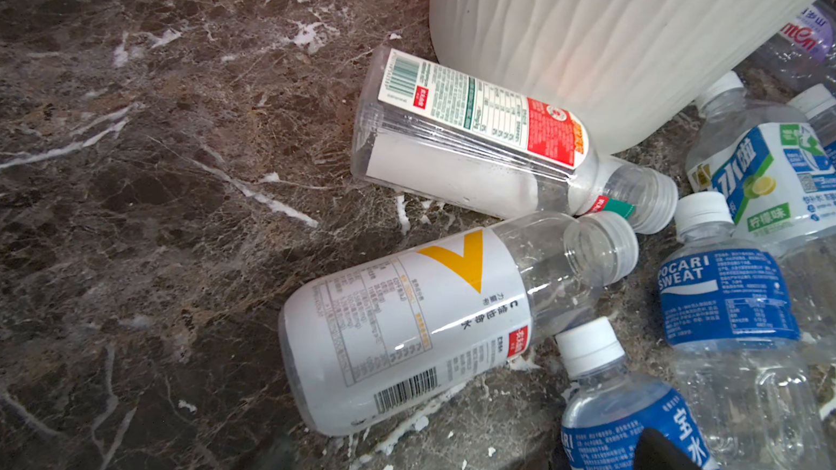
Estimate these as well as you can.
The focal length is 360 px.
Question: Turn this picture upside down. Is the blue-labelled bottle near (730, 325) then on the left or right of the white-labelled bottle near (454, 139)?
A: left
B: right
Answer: A

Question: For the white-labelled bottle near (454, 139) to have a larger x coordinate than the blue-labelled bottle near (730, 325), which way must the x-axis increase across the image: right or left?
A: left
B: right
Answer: A

